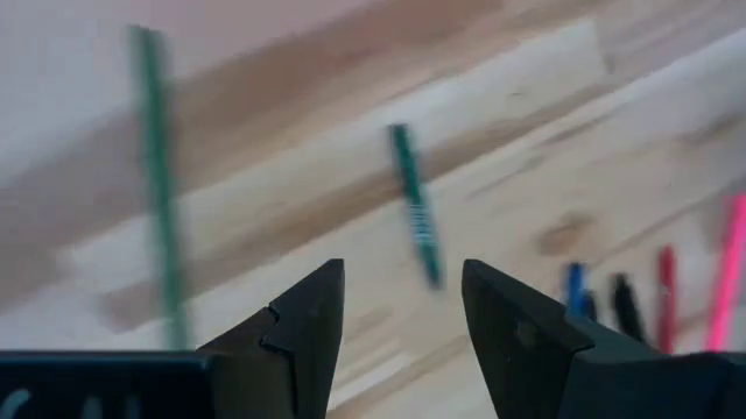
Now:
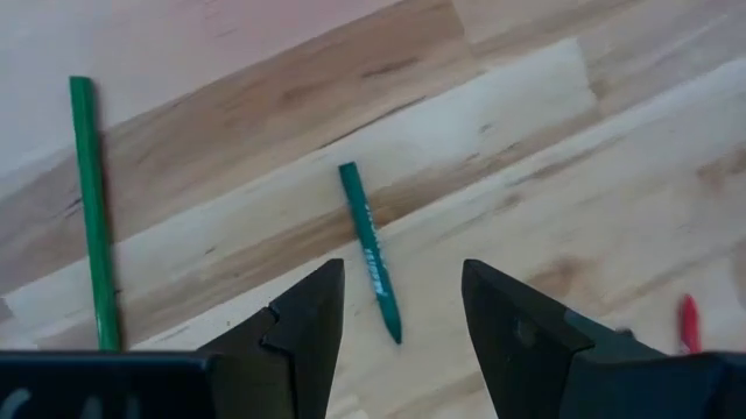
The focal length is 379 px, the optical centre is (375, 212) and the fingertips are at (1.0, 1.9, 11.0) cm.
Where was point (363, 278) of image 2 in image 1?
[409, 231]
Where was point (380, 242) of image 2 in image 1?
[424, 197]
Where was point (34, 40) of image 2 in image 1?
out of view
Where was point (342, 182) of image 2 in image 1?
[394, 140]
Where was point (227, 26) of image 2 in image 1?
out of view
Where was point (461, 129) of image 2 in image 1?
[494, 96]
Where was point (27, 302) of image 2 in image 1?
[93, 258]
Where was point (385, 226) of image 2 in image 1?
[429, 182]
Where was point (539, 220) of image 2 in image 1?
[554, 180]
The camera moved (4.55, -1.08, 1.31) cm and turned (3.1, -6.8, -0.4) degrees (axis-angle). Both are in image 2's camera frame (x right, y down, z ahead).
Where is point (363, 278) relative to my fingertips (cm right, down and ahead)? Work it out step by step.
Same point in image 1: (409, 231)
Lens distortion: small
Corrected for the turn = (409, 231) rotated by (-3.1, 6.8, 0.4) degrees = (455, 253)
Disparity in x = 455 - 363 = 92 px
Pixels from centre = 455 - 375 = 80 px
Depth = (focal length * move right - pixels from centre * move ahead) / disparity = (379 * 4.55 - 80 * 1.31) / 92 = (1724.45 - 104.8) / 92 = 1619.65 / 92 = 17.6 cm
Right of the camera = (x - centre x) * depth / focal length = (363 - 375) * 17.6 / 379 = -0.6 cm
Down from the camera = (y - centre y) * depth / focal length = (278 - 212) * 17.6 / 379 = 3.1 cm
Offset = (right, down, depth) - fingertips = (-0.6, 3.1, 17.6) - (1.0, 1.9, 11.0) = (-1.6, 1.2, 6.6) cm
Between the fingers? no
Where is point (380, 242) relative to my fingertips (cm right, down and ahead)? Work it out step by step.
Same point in image 1: (424, 197)
Lens distortion: small
Corrected for the turn = (424, 197) rotated by (-3.1, 6.8, 0.4) degrees = (471, 218)
Disparity in x = 471 - 380 = 91 px
Pixels from centre = 471 - 375 = 96 px
Depth = (focal length * move right - pixels from centre * move ahead) / disparity = (379 * 4.55 - 96 * 1.31) / 91 = (1724.45 - 125.76) / 91 = 1598.69 / 91 = 17.6 cm
Right of the camera = (x - centre x) * depth / focal length = (380 - 375) * 17.6 / 379 = 0.2 cm
Down from the camera = (y - centre y) * depth / focal length = (242 - 212) * 17.6 / 379 = 1.4 cm
Offset = (right, down, depth) - fingertips = (0.2, 1.4, 17.6) - (1.0, 1.9, 11.0) = (-0.8, -0.5, 6.6) cm
Between the fingers? no
